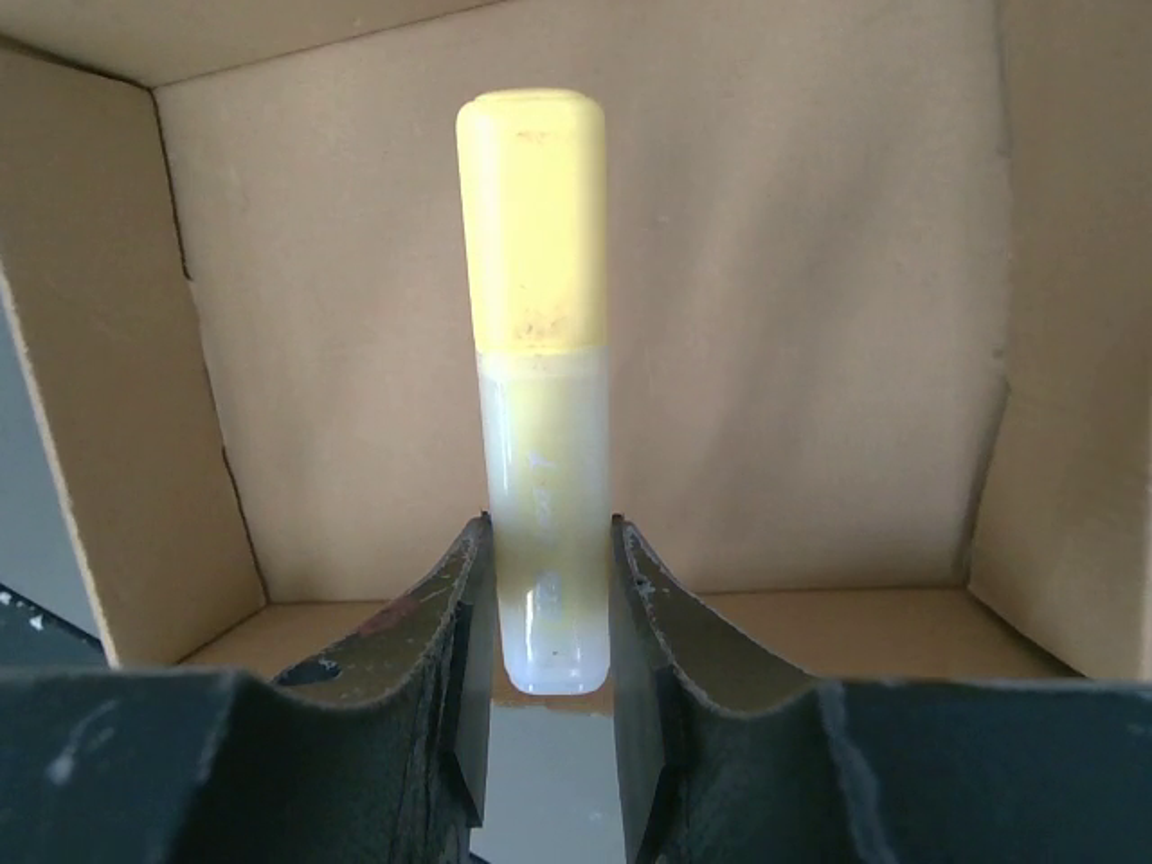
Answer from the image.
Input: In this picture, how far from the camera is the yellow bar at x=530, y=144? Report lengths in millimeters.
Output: About 106 millimeters.
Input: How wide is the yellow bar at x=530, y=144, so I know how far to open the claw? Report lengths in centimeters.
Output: About 2.3 centimeters.
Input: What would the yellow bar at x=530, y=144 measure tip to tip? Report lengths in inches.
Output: About 1.6 inches.
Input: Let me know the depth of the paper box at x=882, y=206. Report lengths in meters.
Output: About 0.193 meters.
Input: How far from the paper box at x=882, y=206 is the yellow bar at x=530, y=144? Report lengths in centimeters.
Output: About 12.7 centimeters.
